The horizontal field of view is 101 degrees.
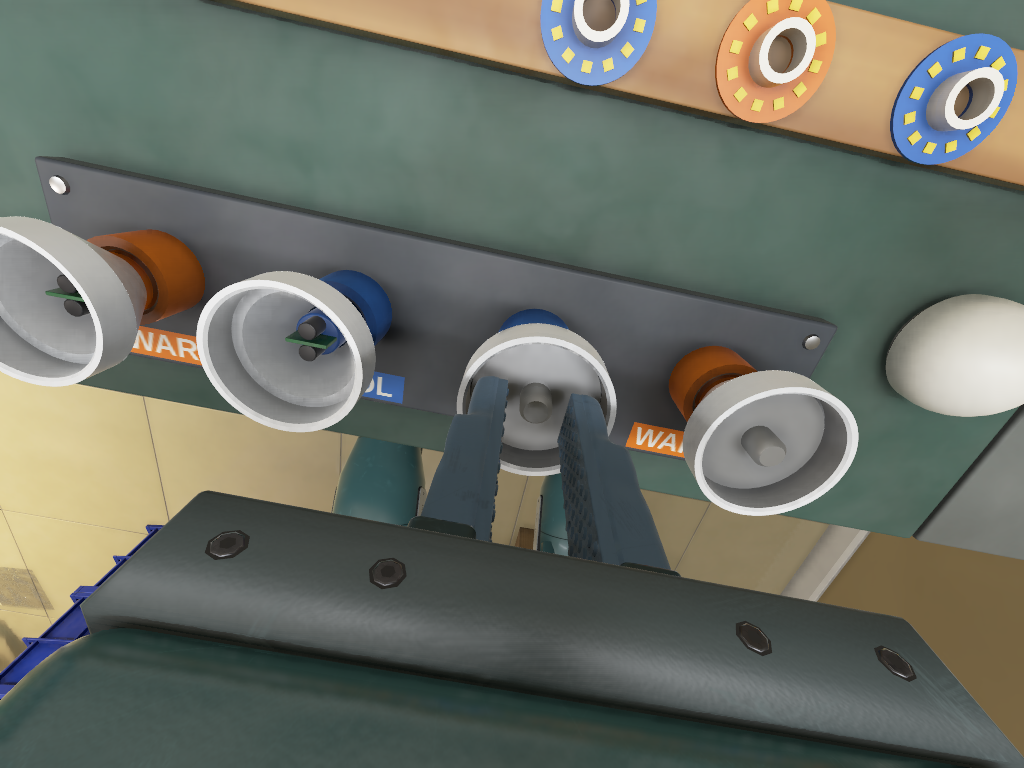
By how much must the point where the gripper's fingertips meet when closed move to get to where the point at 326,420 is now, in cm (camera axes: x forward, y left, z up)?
(0.6, 7.7, -0.4)

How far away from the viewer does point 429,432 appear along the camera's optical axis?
0.831ft

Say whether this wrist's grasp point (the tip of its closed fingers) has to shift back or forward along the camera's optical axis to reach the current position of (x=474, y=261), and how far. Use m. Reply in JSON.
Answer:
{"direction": "forward", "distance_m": 0.043}

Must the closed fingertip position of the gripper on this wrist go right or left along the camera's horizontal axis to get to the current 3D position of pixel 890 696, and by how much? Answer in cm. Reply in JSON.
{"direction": "right", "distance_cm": 4.1}

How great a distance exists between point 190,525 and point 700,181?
214 millimetres

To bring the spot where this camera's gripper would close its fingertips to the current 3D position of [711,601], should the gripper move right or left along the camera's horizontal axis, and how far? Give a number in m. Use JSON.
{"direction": "right", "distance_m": 0.021}

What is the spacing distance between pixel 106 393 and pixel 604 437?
1605mm

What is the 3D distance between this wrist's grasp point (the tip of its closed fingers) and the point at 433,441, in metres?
0.120

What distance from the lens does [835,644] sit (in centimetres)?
6.0

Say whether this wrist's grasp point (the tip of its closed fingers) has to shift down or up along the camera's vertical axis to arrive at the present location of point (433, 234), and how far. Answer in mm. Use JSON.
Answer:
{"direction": "up", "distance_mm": 81}

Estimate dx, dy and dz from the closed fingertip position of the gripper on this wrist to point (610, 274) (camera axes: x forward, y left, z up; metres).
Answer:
(0.052, -0.039, 0.062)

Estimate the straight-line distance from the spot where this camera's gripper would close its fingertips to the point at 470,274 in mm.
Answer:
80

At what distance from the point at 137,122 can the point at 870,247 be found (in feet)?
1.106

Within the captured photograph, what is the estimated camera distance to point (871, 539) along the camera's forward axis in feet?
3.903

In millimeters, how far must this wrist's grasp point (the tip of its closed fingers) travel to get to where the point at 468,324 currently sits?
74

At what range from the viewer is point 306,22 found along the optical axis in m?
0.169

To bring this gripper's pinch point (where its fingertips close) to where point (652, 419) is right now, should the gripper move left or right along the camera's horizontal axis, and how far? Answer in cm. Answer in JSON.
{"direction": "right", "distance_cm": 6.7}

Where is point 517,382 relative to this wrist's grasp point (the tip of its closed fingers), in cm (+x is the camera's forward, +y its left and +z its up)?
(0.9, 0.6, 1.0)

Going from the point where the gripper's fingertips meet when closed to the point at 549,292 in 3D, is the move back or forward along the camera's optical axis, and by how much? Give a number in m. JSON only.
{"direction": "forward", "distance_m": 0.048}

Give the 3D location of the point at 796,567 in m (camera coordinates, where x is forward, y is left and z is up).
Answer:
(1.402, -0.936, -0.604)
